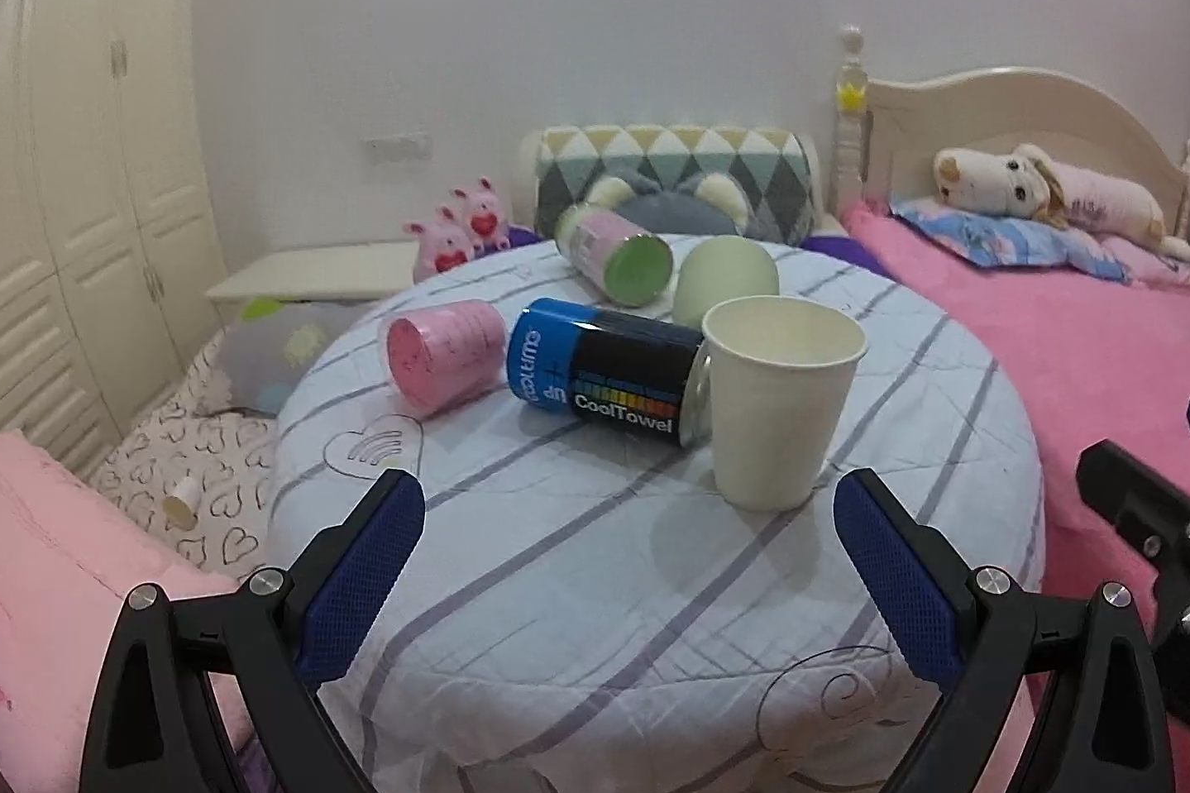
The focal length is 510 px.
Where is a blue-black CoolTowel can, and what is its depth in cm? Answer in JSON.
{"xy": [616, 368], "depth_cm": 25.5}
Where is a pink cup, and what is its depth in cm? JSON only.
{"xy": [441, 353], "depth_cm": 27.2}
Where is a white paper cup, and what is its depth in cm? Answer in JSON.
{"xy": [776, 346], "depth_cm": 24.0}
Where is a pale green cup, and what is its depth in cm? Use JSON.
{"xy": [726, 267], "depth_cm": 33.0}
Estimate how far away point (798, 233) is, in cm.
111.2
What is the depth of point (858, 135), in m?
1.176
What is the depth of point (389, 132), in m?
1.320
